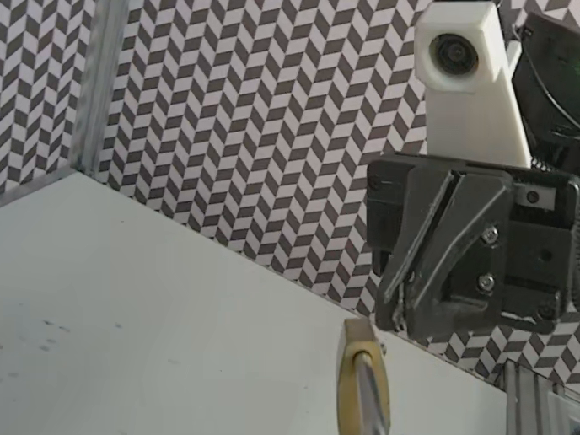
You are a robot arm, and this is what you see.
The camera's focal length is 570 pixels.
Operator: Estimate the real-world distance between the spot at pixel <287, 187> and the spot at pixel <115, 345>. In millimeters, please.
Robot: 323 millimeters
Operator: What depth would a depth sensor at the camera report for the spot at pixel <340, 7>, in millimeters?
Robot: 727 millimeters
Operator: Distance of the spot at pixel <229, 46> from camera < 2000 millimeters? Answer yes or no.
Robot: yes
